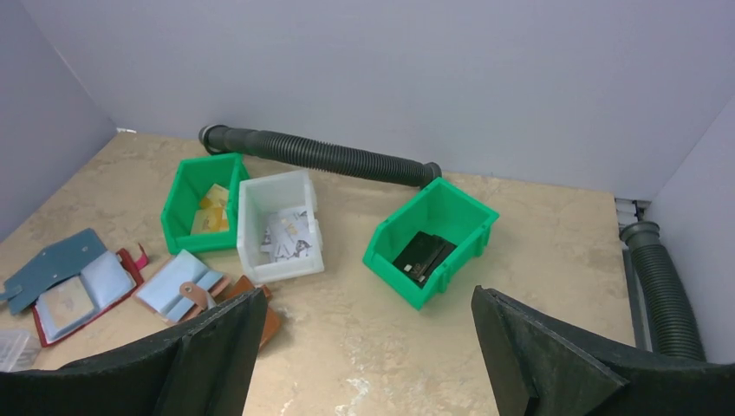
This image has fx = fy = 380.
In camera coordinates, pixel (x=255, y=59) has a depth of 67cm.
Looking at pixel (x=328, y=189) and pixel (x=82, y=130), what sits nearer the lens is pixel (x=328, y=189).
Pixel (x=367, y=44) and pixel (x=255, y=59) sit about 22cm from each other.
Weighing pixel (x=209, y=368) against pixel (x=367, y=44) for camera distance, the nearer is pixel (x=209, y=368).
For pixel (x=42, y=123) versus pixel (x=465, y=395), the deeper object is pixel (x=42, y=123).
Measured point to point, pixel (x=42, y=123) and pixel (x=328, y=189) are 63cm apart.
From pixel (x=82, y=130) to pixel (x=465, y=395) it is 98cm.
